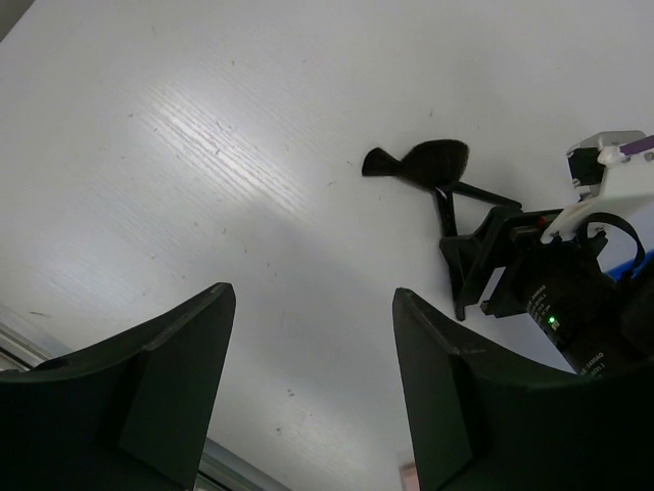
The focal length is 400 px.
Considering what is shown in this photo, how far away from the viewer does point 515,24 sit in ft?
1.306

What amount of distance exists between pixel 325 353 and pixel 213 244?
6.04 inches

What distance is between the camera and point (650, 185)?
0.243m

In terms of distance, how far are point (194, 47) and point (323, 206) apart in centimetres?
18.2

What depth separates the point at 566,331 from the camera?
0.259 m

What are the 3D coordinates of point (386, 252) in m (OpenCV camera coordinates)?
(0.060, 0.003, 0.402)

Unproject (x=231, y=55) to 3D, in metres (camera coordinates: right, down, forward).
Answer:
(-0.086, -0.174, 0.359)

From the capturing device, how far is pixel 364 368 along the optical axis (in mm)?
411

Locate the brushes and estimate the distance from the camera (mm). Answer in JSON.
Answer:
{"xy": [429, 162], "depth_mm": 376}

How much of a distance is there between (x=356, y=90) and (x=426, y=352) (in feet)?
1.094

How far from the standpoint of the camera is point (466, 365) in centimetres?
7.6

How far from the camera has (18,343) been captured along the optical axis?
355mm

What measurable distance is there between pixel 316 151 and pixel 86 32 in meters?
0.220

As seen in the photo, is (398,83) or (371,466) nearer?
(398,83)

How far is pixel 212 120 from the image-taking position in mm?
362

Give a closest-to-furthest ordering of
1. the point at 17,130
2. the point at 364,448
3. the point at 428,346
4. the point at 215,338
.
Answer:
1. the point at 428,346
2. the point at 215,338
3. the point at 17,130
4. the point at 364,448

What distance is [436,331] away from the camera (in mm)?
97
